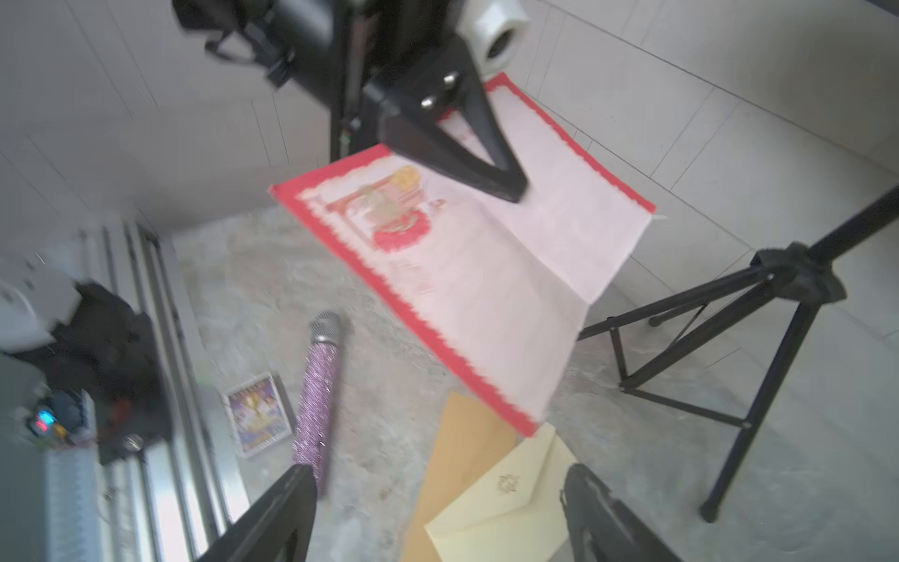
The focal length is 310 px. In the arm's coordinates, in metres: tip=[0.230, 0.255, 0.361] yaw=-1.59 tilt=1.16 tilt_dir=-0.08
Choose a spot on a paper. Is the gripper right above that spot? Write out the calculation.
Paper: pixel (486, 263)
Spot straight below the gripper: (395, 553)
Gap right in the image ≈ 0.021 m
Gap up in the image ≈ 0.082 m
Image right, in the arm's axes = (cos(yaw), sin(yaw)) = (cos(-1.59), sin(-1.59)) = (-0.019, -1.000)
Image up, in the arm's axes = (-sin(yaw), cos(yaw)) = (1.000, -0.019)
Move = gap right · image right + gap up · image up = 0.021 · (-0.019, -1.000) + 0.082 · (1.000, -0.019) = (0.082, -0.023) m
New position = tip + move = (0.230, 0.255) + (0.082, -0.023) = (0.312, 0.232) m
Length of the move = √(0.082² + (-0.023)²) = 0.085 m
Lined up (within 0.02 m)? 0.085 ≥ 0.02, so no
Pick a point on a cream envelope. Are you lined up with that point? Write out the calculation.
Cream envelope: pixel (501, 510)
Spot straight below the gripper: (395, 553)
Gap right in the image ≈ 0.131 m
Gap up in the image ≈ 0.044 m
Image right, in the arm's axes = (cos(yaw), sin(yaw)) = (cos(-1.59), sin(-1.59)) = (-0.019, -1.000)
Image up, in the arm's axes = (-sin(yaw), cos(yaw)) = (1.000, -0.019)
Move = gap right · image right + gap up · image up = 0.131 · (-0.019, -1.000) + 0.044 · (1.000, -0.019) = (0.042, -0.132) m
New position = tip + move = (0.230, 0.255) + (0.042, -0.132) = (0.272, 0.123) m
Length of the move = √(0.042² + (-0.132)²) = 0.139 m
Lined up (within 0.02 m)? 0.139 ≥ 0.02, so no
